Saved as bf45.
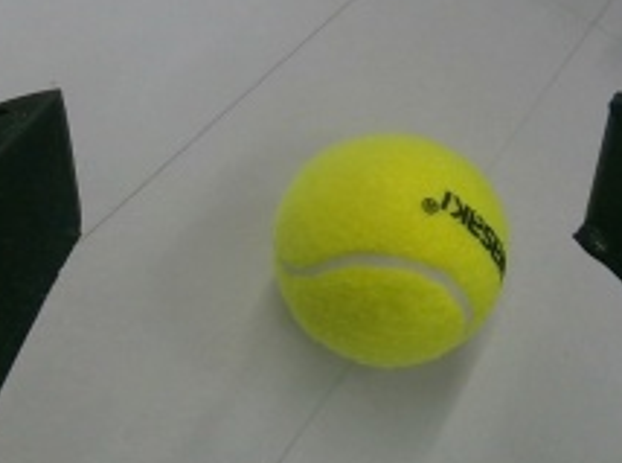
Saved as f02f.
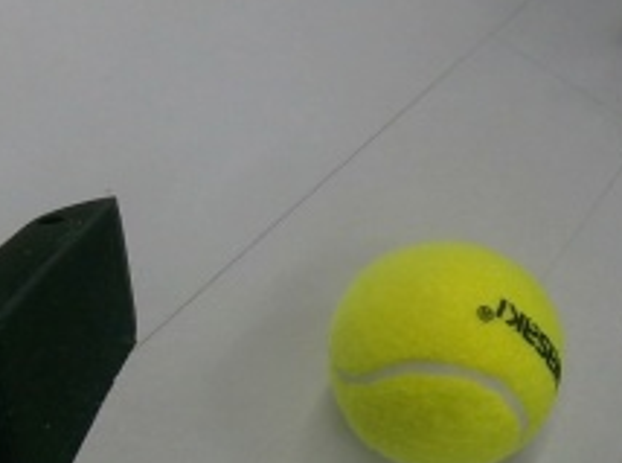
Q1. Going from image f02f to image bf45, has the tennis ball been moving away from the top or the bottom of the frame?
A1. the bottom

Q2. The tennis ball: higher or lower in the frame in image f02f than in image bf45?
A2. lower

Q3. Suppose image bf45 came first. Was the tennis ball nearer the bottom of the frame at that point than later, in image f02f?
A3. no

